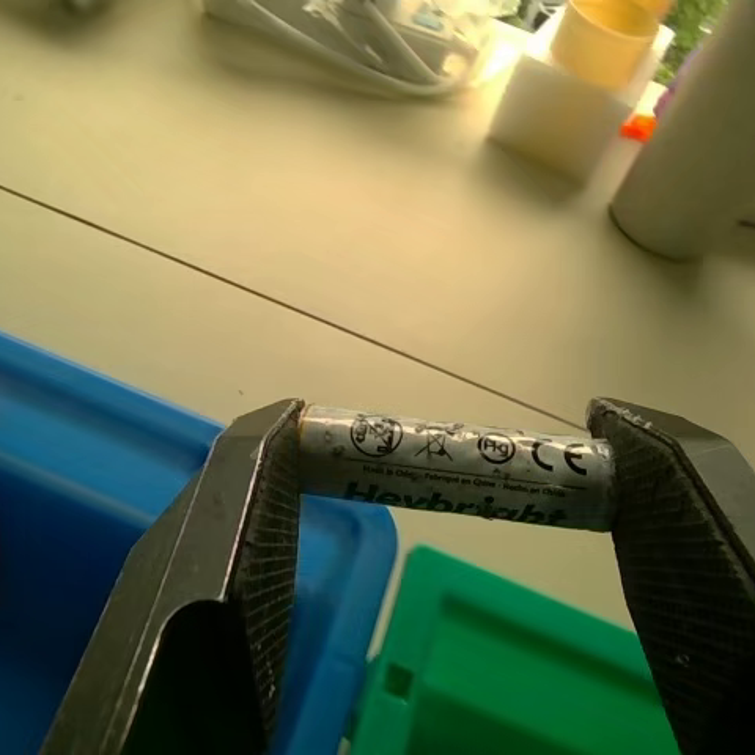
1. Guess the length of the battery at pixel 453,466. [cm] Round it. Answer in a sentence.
The span of the battery at pixel 453,466 along its longest direction is 4 cm.
